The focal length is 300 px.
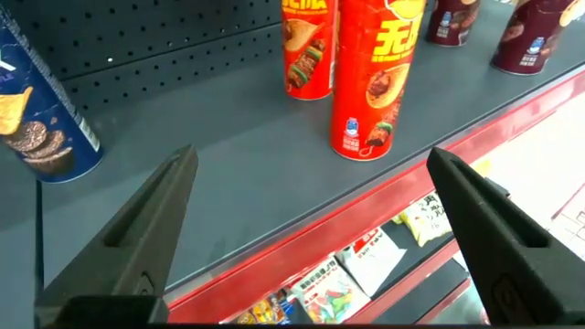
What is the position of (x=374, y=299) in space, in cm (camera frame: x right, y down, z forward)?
(16.5, 27.2, 62.4)

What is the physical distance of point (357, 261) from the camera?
0.649m

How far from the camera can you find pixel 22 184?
314 millimetres

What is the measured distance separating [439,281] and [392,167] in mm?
935

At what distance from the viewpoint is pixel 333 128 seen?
1.014 ft

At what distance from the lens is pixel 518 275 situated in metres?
0.077

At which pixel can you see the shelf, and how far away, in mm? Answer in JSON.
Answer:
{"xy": [228, 183], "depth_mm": 300}

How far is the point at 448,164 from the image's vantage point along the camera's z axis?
0.117m

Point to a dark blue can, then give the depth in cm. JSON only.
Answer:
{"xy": [37, 100], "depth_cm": 26.0}

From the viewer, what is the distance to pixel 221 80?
44.6 centimetres

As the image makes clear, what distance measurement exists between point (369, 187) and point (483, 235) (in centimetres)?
19.3

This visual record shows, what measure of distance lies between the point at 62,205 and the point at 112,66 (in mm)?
190

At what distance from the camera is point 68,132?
0.291 meters

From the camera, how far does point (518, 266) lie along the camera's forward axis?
0.077 m

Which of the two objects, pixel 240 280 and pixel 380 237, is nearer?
pixel 240 280

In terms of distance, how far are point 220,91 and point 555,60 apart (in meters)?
0.503

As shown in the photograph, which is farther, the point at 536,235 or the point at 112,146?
the point at 112,146

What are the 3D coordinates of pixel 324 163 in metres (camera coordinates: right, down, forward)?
(0.030, -0.005, 0.312)

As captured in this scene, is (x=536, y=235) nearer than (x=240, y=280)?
Yes
